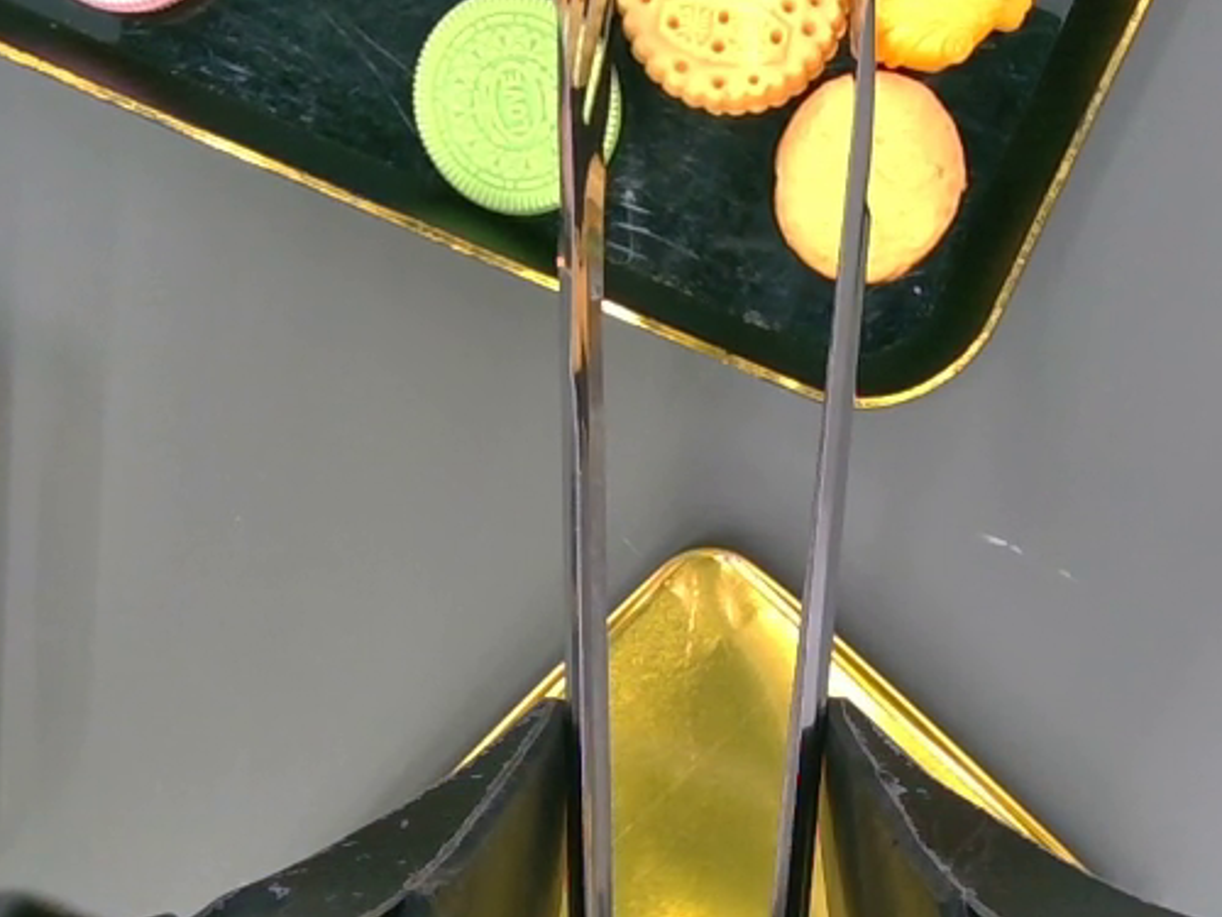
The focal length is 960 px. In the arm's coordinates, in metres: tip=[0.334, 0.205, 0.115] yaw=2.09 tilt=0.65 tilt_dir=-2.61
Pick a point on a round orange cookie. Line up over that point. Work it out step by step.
Round orange cookie: at (727, 52)
Going straight down, the gripper lands at: (702, 580)
Error right in the image ≈ 0.005 m
Error up in the image ≈ 0.118 m
Image right, in the arm's axes = (cos(yaw), sin(yaw)) = (cos(2.09), sin(2.09)) = (-0.496, 0.868)
Image up, in the arm's axes = (-sin(yaw), cos(yaw)) = (-0.868, -0.496)
Move = error right * image right + error up * image up = 0.005 * (-0.496, 0.868) + 0.118 * (-0.868, -0.496) = (-0.105, -0.054) m
Goal = tip + move = (0.334, 0.205) + (-0.105, -0.054) = (0.229, 0.151) m
Distance to move = sqrt((-0.105)^2 + (-0.054)^2) = 0.118 m
Lined up before the move (within 0.02 m)? 0.118 >= 0.02, so no
